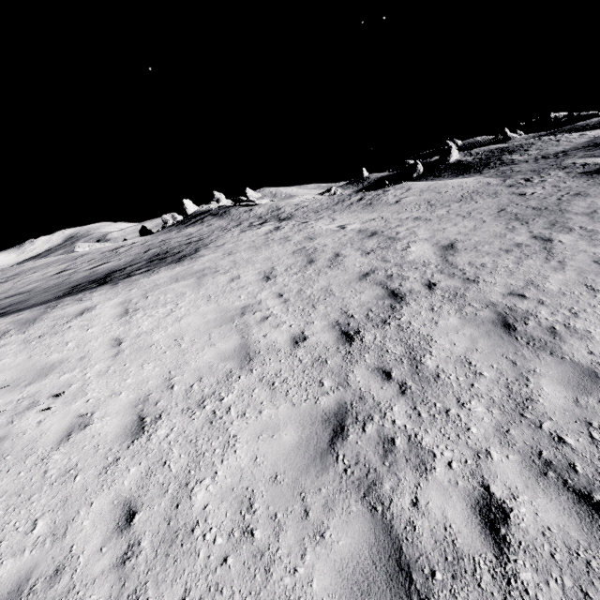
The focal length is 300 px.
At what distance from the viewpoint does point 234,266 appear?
36.4 feet

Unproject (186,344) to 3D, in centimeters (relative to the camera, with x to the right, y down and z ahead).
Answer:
(-252, 99, 664)

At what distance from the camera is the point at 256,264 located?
11133 mm

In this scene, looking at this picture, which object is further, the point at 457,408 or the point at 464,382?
the point at 464,382

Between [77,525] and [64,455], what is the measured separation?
126 centimetres

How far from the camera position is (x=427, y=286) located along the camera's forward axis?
8.11 metres

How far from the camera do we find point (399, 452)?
393 cm

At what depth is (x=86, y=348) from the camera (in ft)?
22.0

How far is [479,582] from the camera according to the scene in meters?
2.73

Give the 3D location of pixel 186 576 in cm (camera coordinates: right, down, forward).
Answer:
(-117, 283, 307)

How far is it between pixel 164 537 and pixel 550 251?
11.1m

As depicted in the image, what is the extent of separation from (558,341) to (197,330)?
7245 millimetres

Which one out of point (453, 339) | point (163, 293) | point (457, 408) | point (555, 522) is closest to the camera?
point (555, 522)

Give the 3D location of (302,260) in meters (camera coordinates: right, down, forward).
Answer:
(0.09, -1.50, 11.31)

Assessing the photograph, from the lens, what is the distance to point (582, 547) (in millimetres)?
2855

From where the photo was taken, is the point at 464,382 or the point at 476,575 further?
the point at 464,382

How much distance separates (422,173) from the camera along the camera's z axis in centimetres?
5809

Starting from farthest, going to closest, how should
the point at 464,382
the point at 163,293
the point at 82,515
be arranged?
the point at 163,293 > the point at 464,382 > the point at 82,515

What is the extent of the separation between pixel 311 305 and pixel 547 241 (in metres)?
7.96

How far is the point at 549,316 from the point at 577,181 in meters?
16.8

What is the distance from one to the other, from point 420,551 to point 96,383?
5.88 meters

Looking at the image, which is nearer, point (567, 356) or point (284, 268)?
point (567, 356)

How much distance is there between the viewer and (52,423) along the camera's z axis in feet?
16.4
